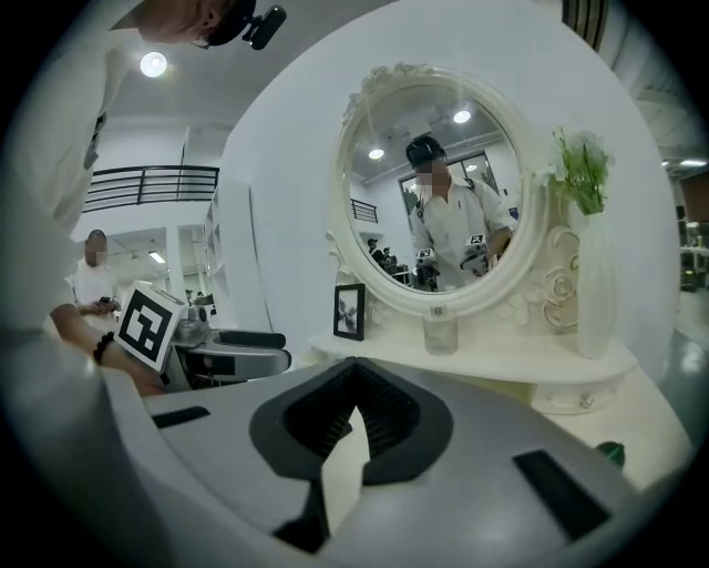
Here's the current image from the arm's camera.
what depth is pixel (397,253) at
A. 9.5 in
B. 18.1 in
B

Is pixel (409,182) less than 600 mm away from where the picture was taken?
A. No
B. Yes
B

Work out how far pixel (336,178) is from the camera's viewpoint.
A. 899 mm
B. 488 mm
B

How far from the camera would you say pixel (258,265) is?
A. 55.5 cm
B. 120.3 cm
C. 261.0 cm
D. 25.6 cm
B

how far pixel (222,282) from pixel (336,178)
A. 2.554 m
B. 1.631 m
B

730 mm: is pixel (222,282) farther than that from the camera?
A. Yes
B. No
A

